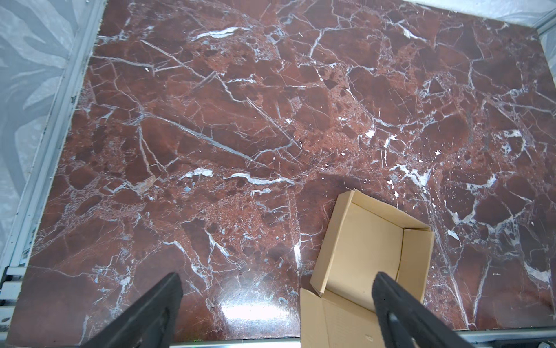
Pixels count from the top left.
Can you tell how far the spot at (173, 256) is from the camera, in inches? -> 12 in.
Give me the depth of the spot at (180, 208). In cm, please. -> 32 cm.
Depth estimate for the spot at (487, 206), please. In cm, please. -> 41 cm.
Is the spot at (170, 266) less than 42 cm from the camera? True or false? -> True.
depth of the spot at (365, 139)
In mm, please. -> 401 mm.
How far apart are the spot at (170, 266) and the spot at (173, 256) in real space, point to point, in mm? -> 13 mm.
